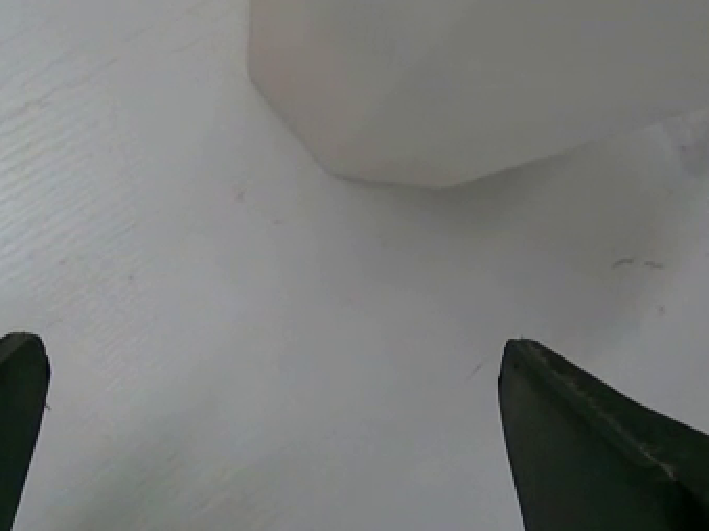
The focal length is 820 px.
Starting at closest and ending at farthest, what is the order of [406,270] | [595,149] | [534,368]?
[534,368] → [406,270] → [595,149]

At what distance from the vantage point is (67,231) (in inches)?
13.72

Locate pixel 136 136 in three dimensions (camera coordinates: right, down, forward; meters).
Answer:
(-0.099, -0.059, 0.368)

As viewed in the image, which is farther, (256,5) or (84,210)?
(256,5)

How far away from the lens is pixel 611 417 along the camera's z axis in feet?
0.34

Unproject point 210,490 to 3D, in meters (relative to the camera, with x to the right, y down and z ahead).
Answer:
(-0.063, 0.098, 0.357)

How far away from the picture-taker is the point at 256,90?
39.7cm

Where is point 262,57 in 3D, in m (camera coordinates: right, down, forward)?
(-0.043, -0.096, 0.377)

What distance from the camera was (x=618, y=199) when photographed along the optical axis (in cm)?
47.8

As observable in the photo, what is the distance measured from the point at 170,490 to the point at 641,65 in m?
0.25

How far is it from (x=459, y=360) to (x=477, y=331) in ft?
0.06

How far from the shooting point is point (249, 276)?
1.247ft

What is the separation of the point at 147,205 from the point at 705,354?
32.8 cm

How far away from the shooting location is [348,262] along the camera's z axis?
40.2 centimetres

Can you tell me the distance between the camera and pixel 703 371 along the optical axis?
0.48 meters

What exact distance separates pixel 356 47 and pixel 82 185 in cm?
13.9

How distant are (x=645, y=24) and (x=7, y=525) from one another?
185mm

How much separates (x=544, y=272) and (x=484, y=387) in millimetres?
74

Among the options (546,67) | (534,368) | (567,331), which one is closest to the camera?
(534,368)

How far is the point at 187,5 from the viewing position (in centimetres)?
38.9

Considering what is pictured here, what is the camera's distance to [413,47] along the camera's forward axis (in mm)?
272

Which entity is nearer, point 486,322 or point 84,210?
point 84,210
